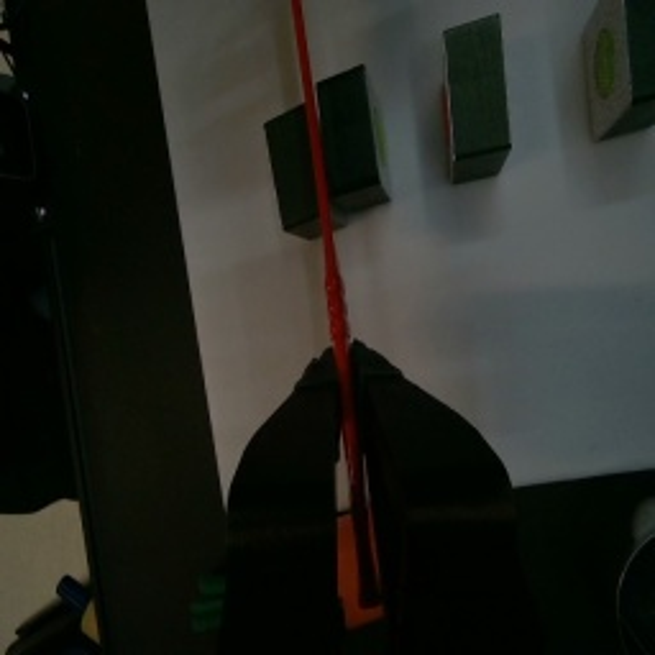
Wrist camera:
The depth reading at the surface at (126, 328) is 0.25 m.
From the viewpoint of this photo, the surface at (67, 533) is 0.29 m away.
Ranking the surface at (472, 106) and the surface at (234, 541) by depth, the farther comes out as the surface at (472, 106).
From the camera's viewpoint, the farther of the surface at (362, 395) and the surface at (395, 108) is the surface at (395, 108).
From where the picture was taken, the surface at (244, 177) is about 0.22 m away.
